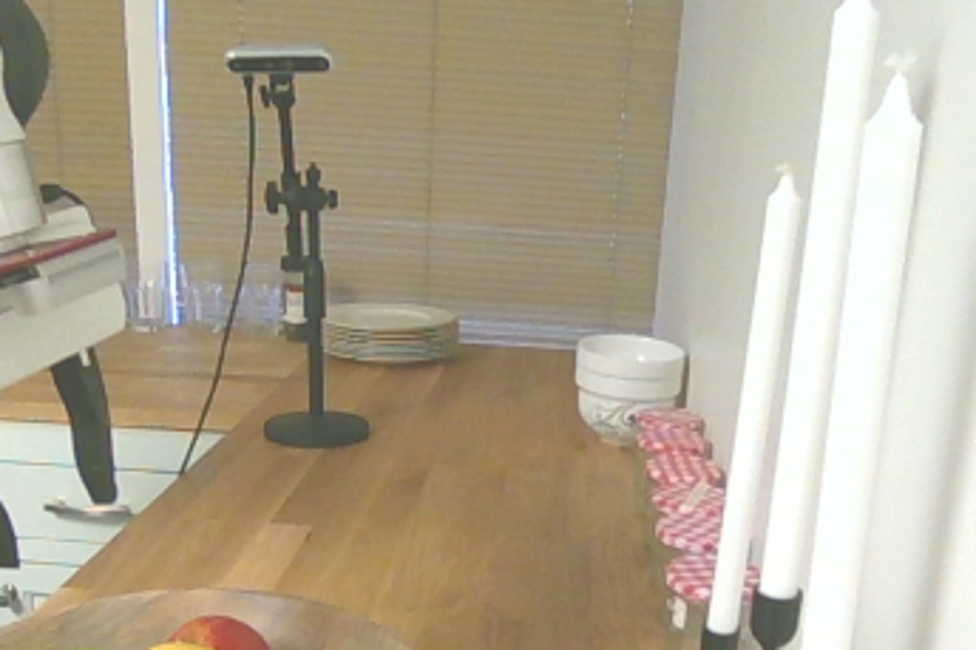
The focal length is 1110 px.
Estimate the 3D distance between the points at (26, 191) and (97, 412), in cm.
14.9
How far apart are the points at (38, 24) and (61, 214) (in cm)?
11.4
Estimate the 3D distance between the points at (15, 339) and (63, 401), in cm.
7.2
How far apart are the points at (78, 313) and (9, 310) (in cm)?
5.4
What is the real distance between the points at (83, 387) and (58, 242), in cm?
8.6
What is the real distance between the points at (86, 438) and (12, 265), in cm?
12.6
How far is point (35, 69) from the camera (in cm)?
65.7
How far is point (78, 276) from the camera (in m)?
0.66
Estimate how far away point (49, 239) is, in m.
0.63
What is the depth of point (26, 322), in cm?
61.3
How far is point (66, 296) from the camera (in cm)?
64.2
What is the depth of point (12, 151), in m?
0.57
